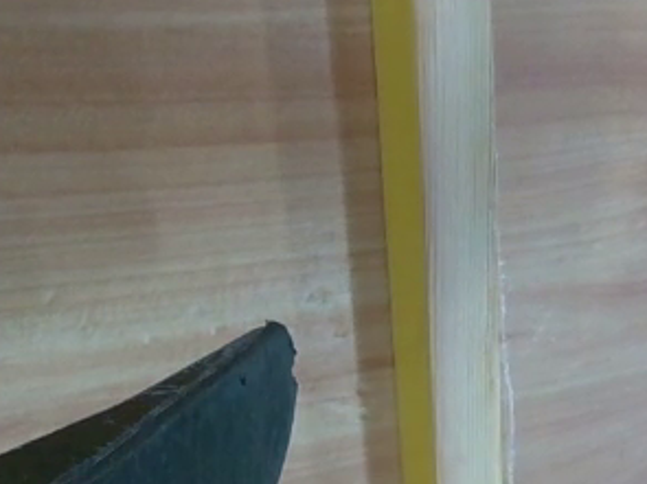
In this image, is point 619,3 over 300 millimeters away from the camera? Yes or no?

no

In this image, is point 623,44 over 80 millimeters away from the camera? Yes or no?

yes

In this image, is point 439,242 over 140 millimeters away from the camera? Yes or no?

yes

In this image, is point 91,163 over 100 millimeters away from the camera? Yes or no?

yes

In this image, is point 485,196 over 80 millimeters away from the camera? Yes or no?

yes

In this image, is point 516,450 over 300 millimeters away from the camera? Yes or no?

no

